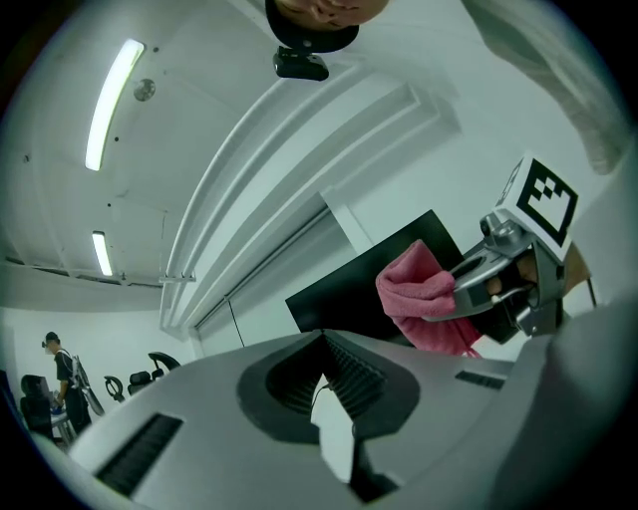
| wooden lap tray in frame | No |
| the cloth vs the surface at (281, 162) nearer camera | The cloth |
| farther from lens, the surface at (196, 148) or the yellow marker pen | No yellow marker pen visible |
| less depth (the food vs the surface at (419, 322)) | No food in view |
